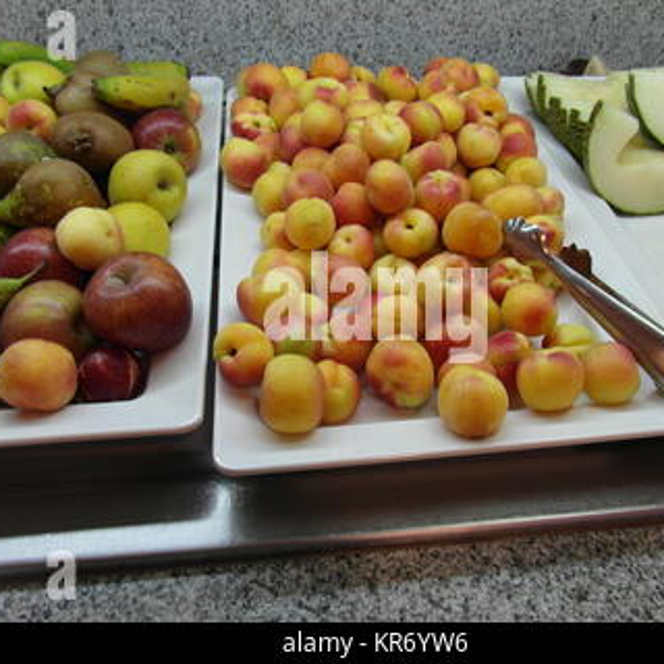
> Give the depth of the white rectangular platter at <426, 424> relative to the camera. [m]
About 0.679 m from the camera.
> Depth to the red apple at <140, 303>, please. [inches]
It's 27.1 in away.
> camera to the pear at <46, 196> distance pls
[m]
The camera is 0.757 m from the pear at <46, 196>.
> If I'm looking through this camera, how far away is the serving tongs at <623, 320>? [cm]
The serving tongs at <623, 320> sits about 72.8 cm away.
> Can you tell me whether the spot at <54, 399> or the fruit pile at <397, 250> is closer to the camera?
The spot at <54, 399> is closest.
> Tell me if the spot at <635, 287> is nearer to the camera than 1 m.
Yes
